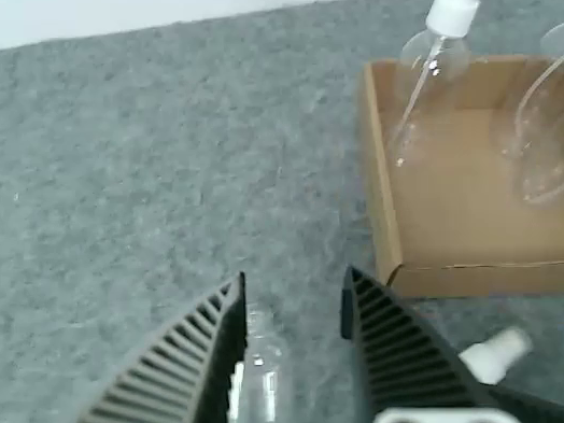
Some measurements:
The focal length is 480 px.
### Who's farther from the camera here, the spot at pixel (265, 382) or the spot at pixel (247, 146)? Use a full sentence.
Comparing the spot at pixel (265, 382) with the spot at pixel (247, 146), the object at greater depth is the spot at pixel (247, 146).

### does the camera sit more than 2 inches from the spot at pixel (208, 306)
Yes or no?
Yes.

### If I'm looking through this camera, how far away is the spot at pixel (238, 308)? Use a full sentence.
The camera sees the spot at pixel (238, 308) at a depth of 4.7 inches.

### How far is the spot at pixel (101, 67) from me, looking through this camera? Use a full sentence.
The z-distance from the camera to the spot at pixel (101, 67) is 15.4 inches.

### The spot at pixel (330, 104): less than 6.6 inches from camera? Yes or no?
No.

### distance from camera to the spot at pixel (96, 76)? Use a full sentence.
Looking through the camera, the spot at pixel (96, 76) is about 15.2 inches away.

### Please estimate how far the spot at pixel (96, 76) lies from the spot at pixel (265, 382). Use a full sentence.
The real-world distance between the spot at pixel (96, 76) and the spot at pixel (265, 382) is approximately 10.6 inches.

